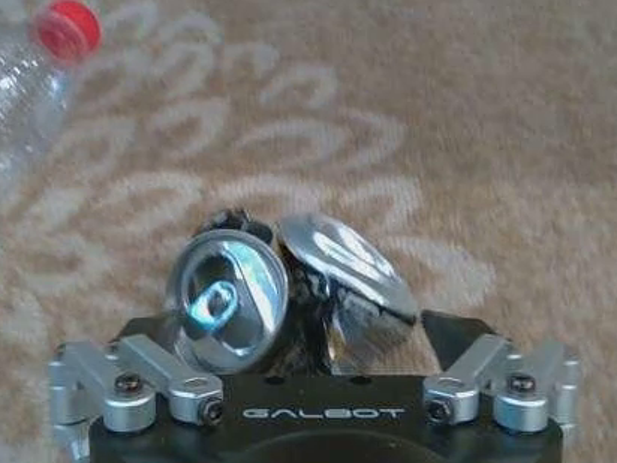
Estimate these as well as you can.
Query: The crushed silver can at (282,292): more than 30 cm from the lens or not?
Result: no
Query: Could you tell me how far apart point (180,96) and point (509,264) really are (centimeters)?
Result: 19.4
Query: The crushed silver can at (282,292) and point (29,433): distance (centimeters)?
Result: 10.3
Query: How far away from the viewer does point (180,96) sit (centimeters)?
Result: 32.4
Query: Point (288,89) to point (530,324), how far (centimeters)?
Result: 18.1
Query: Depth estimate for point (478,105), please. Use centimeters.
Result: 34.9
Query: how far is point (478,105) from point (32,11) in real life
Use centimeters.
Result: 28.7
